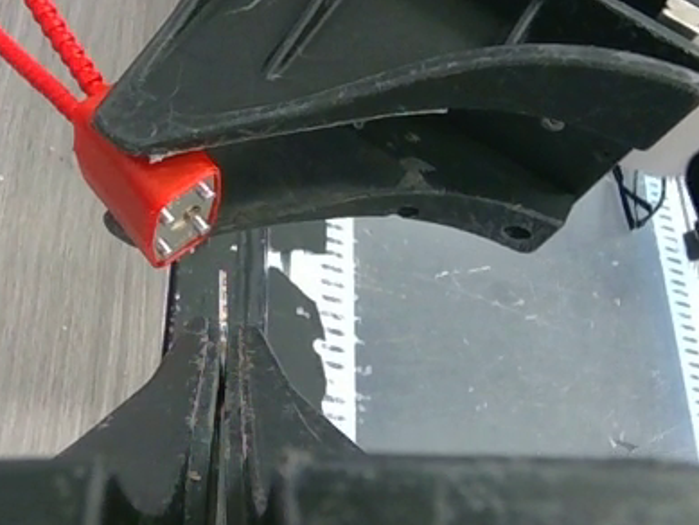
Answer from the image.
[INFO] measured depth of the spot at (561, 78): 6.4 in
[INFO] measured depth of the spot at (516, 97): 6.6 in
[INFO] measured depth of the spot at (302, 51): 6.4 in
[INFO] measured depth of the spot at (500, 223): 8.7 in
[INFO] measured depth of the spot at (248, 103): 6.1 in
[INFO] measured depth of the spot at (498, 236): 8.9 in
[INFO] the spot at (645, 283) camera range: 28.3 in
